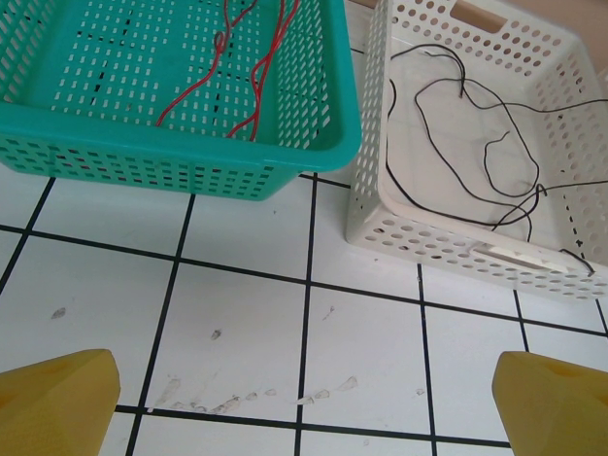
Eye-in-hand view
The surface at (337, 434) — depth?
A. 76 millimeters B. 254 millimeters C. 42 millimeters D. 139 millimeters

B.

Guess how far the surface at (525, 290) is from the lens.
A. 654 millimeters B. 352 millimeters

B.

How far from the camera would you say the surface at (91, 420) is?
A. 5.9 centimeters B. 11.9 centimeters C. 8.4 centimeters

C.

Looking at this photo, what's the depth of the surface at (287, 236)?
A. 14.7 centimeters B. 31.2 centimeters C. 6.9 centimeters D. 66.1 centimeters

B.

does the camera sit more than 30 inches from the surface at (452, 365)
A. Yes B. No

B.

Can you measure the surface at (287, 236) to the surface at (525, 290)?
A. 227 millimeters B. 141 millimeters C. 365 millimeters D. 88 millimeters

A.

